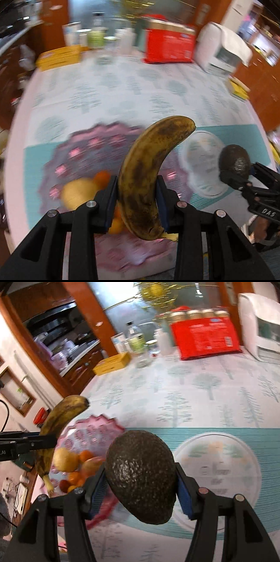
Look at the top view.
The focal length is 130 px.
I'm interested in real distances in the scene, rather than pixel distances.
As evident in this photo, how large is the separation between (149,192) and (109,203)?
3.8 cm

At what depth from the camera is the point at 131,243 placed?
194mm

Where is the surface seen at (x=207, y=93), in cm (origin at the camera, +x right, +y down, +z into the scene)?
(29.6, -20.3, 50.0)

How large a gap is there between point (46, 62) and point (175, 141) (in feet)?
1.855

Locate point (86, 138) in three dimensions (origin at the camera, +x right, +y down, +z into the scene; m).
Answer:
(-0.103, -0.003, 0.243)

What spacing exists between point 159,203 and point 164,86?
43.5 cm

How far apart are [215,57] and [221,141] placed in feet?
1.439

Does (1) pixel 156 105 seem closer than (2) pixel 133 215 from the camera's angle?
No

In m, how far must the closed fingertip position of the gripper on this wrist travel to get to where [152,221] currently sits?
0.045

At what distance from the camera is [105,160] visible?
27.1 centimetres

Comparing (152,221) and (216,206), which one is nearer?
(152,221)

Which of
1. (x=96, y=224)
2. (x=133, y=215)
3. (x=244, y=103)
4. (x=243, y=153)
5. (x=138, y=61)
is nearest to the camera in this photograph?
(x=96, y=224)

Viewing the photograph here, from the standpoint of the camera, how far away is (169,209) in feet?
0.244

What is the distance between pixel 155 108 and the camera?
0.389 m

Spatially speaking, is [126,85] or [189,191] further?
[126,85]

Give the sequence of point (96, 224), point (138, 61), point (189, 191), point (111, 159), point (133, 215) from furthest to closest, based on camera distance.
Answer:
point (138, 61) > point (189, 191) > point (111, 159) > point (133, 215) > point (96, 224)

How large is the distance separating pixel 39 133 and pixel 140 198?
32.8cm

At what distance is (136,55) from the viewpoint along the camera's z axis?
20.57 inches

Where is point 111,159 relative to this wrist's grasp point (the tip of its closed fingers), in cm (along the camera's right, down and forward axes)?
(-5.4, 0.1, 14.6)

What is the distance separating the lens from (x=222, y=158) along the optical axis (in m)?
0.168

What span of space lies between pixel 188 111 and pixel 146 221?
1.281 feet

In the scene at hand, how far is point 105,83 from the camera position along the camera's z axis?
39.6 cm

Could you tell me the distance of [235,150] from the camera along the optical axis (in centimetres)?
16.0

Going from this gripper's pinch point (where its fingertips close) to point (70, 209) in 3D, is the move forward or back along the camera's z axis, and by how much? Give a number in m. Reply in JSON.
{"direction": "forward", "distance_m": 0.046}

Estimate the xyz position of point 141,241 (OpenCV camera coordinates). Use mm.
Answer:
(5, 189, 195)

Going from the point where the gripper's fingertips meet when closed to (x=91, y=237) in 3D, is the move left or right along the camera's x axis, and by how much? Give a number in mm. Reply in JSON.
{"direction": "left", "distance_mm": 19}

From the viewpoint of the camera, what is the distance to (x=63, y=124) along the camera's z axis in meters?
0.305
